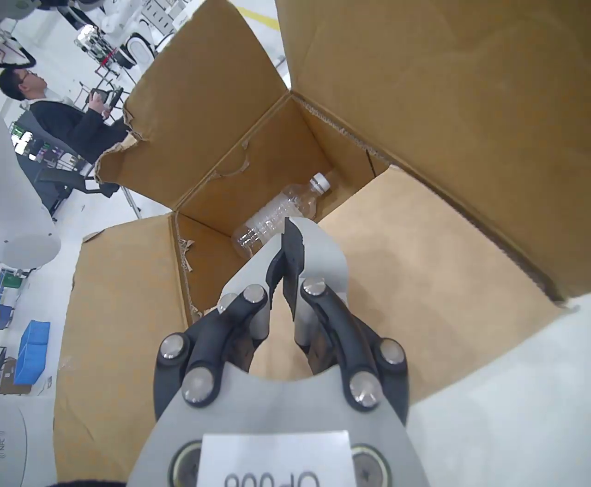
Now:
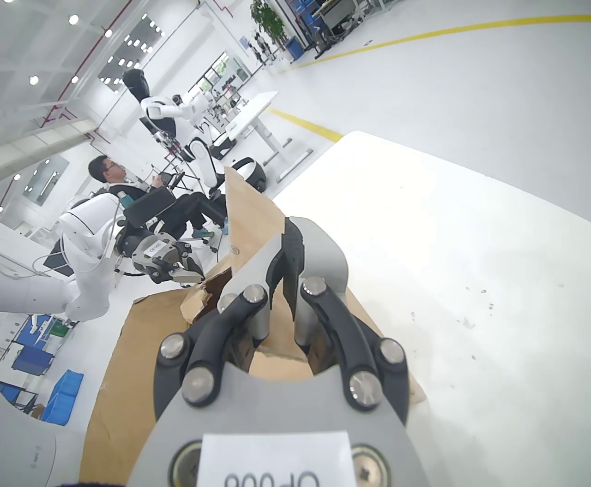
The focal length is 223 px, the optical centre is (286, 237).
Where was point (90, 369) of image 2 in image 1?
[56, 316]
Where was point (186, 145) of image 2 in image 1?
[122, 45]
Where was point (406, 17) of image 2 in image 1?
out of view
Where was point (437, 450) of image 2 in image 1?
[514, 383]
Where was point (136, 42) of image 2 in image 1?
out of view
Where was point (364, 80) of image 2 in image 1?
out of view
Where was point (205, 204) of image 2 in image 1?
hidden
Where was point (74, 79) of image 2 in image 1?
out of view
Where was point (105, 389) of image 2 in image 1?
[65, 364]
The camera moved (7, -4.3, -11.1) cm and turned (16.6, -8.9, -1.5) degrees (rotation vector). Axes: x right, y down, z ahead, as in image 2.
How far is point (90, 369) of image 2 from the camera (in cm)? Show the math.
In image 1: (56, 316)
Lens distortion: too large to triangulate
Depth ≈ 238.2 cm
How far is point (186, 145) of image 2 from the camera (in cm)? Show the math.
In image 1: (122, 45)
Lens distortion: too large to triangulate
Depth ≈ 200.2 cm
